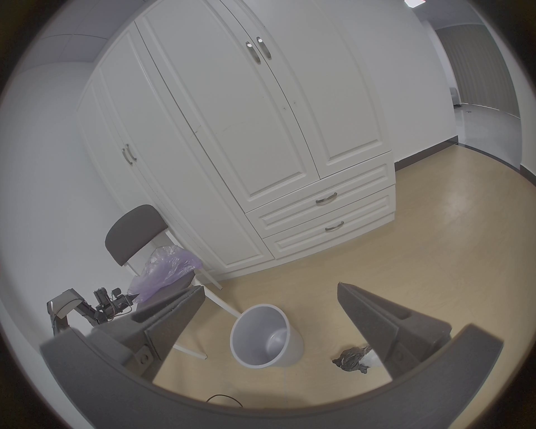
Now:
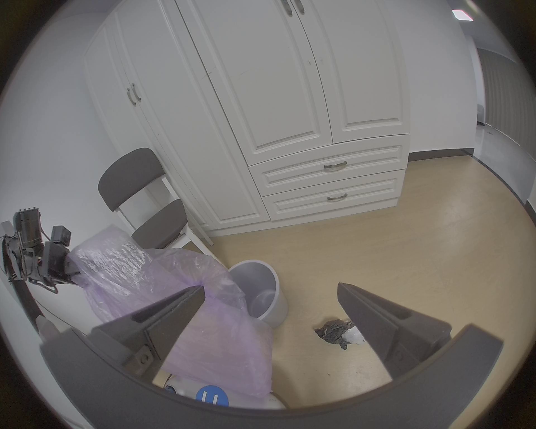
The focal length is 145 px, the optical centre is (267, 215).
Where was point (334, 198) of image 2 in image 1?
[332, 228]
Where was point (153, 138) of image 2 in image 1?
[153, 195]
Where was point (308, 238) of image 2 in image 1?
[313, 270]
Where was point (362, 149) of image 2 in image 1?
[349, 177]
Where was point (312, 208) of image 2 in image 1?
[312, 241]
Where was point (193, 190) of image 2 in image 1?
[197, 240]
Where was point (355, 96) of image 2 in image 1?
[332, 130]
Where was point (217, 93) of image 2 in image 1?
[206, 150]
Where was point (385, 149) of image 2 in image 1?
[371, 171]
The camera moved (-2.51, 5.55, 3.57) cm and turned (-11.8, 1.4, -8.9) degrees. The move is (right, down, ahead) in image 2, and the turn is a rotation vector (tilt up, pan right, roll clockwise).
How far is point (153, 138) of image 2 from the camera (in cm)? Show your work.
Same point in image 1: (153, 195)
Lens distortion: too large to triangulate
Estimated depth ≈ 58.3 cm
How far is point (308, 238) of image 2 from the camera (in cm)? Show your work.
Same point in image 1: (313, 270)
Lens distortion: small
Corrected for the turn = (313, 270) rotated by (11.8, -1.4, 8.9) degrees = (300, 243)
Disparity in x = 300 - 308 = -8 px, too small to triangulate
Estimated depth ≈ 79.8 cm
